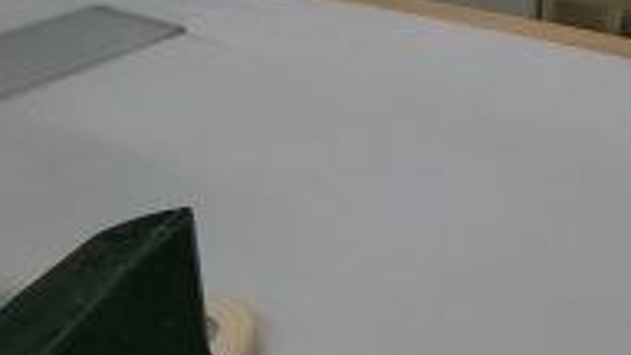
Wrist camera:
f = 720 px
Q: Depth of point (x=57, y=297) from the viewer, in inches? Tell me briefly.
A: Looking through the camera, point (x=57, y=297) is about 3.0 inches away.
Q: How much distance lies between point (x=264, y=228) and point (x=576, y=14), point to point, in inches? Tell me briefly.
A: Measured point to point, point (x=264, y=228) and point (x=576, y=14) are 59.5 inches apart.
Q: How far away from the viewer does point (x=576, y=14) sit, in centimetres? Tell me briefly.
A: Measured from the camera, point (x=576, y=14) is 160.4 centimetres away.
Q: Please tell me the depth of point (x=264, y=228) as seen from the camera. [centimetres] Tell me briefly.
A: From the lens, point (x=264, y=228) is about 29.1 centimetres away.
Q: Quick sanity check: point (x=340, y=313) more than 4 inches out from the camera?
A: Yes
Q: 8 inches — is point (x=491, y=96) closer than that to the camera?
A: No
